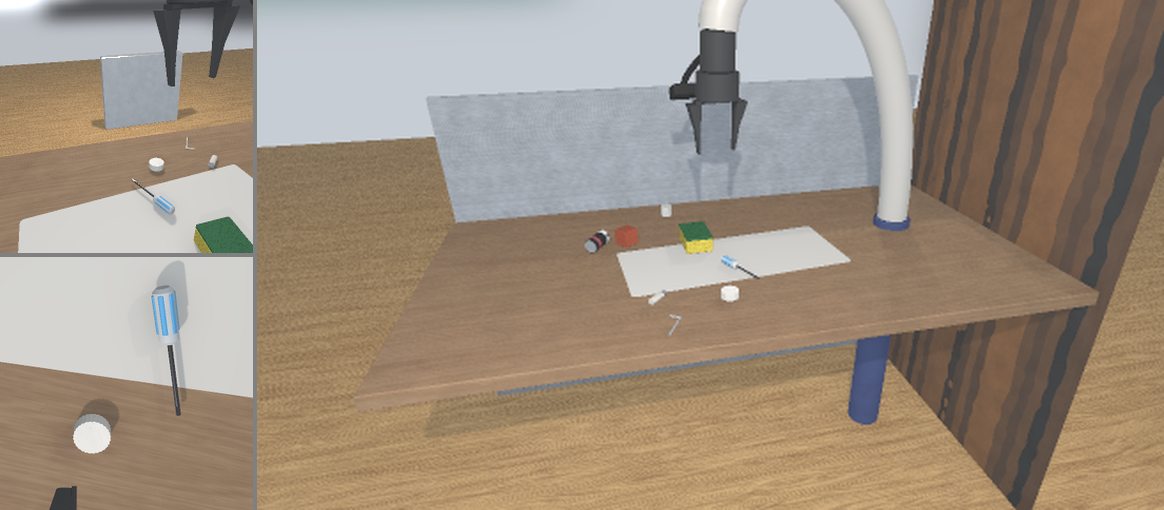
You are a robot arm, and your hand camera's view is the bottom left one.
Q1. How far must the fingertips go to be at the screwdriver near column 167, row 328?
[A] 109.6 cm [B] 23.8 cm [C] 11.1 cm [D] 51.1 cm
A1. [B] 23.8 cm

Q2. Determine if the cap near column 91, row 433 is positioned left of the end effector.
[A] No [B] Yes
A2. [B] Yes

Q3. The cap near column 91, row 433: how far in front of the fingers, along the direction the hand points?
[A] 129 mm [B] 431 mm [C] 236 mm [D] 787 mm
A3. [C] 236 mm

